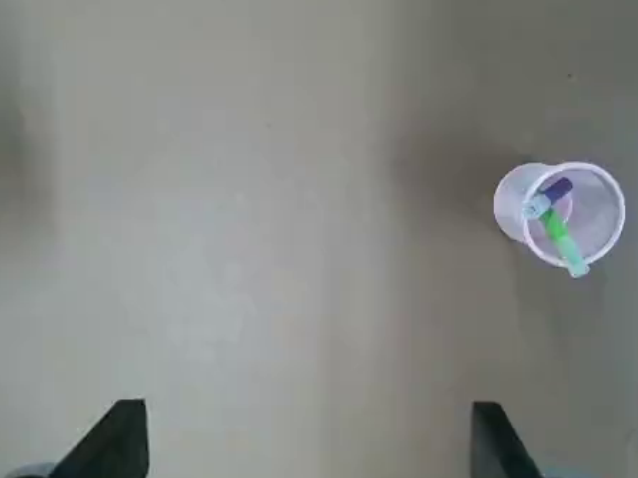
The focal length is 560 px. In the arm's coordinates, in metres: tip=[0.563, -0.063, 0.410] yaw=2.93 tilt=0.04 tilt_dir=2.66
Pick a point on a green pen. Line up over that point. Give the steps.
Green pen: pixel (554, 226)
Where the gripper would land: (325, 225)
Offset right in the image: about 0.202 m
Offset up in the image: about 0.009 m
Image right, in the arm's axes = (cos(yaw), sin(yaw)) = (cos(2.93), sin(2.93)) = (-0.978, 0.210)
Image up, in the arm's axes = (-sin(yaw), cos(yaw)) = (-0.210, -0.978)
Move = offset right * image right + offset up * image up = 0.202 * (-0.978, 0.210) + 0.009 * (-0.210, -0.978) = (-0.199, 0.034) m
New position = tip + move = (0.563, -0.063) + (-0.199, 0.034) = (0.364, -0.029) m
Distance to move = sqrt((-0.199)^2 + 0.034^2) = 0.202 m
Lined up before the move (within 0.02 m)? 0.202 >= 0.02, so no
